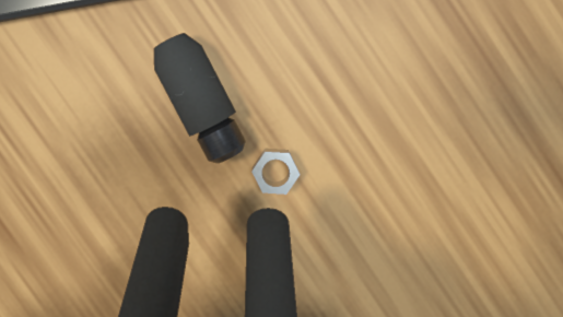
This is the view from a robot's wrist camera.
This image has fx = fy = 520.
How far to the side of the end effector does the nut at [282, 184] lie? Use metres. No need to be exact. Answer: 0.02 metres to the right, roughly.
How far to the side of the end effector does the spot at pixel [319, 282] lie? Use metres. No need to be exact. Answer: 0.04 metres to the right, roughly.
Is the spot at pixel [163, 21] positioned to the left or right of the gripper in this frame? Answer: Going by the photo, left.
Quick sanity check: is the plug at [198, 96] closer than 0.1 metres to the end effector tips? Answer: yep
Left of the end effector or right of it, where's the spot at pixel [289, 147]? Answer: I'd say right.
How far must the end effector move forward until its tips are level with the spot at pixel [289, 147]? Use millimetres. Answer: 54 millimetres more.
